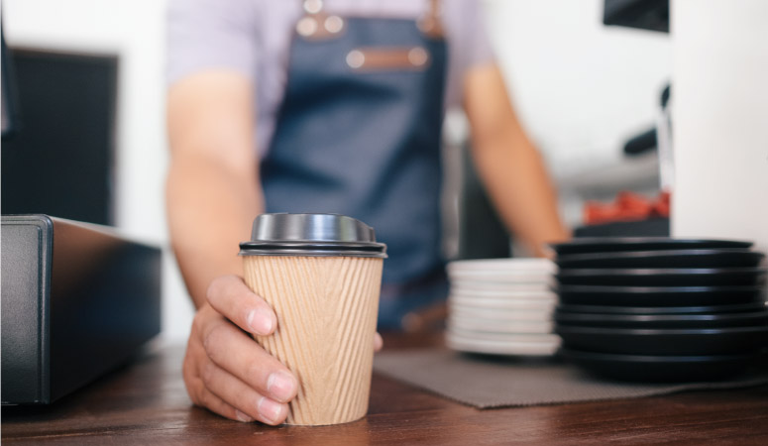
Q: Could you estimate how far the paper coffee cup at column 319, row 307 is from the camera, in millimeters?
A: 494 mm
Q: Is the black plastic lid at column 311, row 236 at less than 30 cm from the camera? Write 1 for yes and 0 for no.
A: 0
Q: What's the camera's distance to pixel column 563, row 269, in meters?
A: 0.630 m
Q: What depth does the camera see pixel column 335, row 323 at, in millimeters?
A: 498 mm
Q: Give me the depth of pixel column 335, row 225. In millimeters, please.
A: 492 mm
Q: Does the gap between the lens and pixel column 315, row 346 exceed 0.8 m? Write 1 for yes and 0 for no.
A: 0
